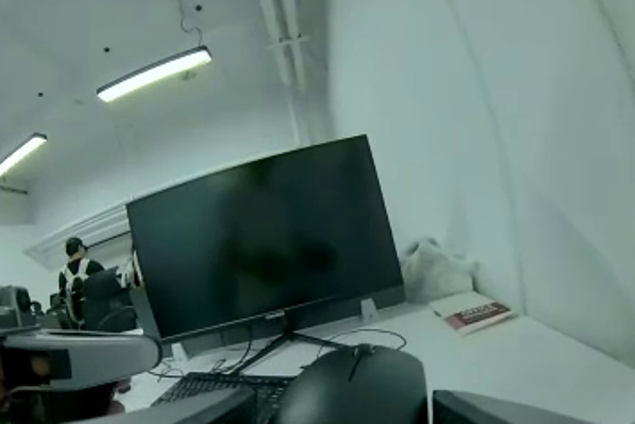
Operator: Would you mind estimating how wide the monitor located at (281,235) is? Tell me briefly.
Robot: Maybe 0.344 m.
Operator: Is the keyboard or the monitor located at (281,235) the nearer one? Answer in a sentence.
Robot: The keyboard is closer.
